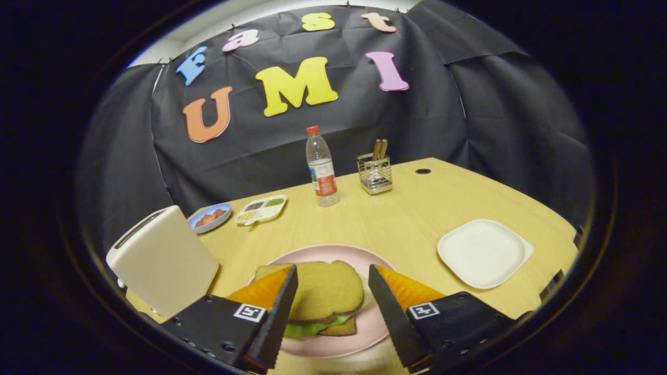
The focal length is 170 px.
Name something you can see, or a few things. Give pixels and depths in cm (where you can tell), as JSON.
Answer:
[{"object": "water bottle", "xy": [322, 168]}, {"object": "white toaster", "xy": [163, 260]}, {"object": "white square tray", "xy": [483, 253]}, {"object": "pink plate", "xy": [332, 251], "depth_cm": 24.1}, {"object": "wooden table", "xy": [397, 220], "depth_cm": 32.1}, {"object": "white divided dish", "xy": [261, 209], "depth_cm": 49.9}]

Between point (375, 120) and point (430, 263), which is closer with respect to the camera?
point (430, 263)

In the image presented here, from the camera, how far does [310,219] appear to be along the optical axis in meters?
0.41

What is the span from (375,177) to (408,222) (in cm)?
20.3

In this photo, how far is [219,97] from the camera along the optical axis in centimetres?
63.2

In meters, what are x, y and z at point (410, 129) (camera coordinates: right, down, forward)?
(0.391, -0.344, 0.785)

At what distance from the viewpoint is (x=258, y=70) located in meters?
0.62

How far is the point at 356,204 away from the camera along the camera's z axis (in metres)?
0.44

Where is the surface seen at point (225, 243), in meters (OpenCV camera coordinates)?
(-0.273, 0.160, 0.350)

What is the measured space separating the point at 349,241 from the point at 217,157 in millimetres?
800

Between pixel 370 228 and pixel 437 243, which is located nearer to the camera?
pixel 437 243

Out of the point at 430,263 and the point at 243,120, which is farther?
the point at 243,120

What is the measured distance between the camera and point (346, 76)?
0.68 meters

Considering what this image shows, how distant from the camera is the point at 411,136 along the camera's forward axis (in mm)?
799

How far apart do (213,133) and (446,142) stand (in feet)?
4.11

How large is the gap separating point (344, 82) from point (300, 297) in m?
0.90

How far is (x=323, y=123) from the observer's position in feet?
2.46

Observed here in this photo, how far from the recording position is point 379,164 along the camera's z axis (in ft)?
1.50
